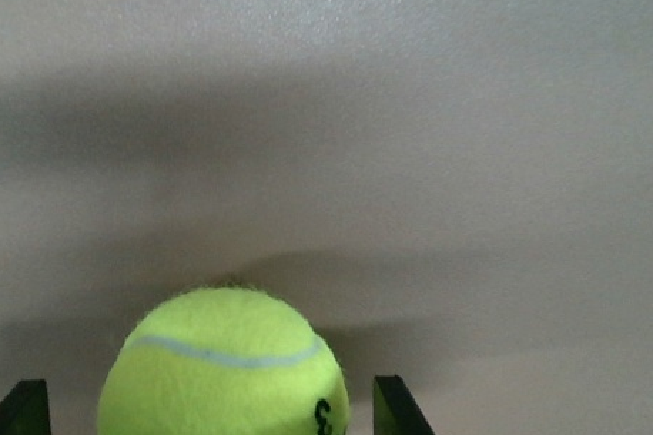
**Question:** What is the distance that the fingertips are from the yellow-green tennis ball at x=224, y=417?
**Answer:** 0.038 m.

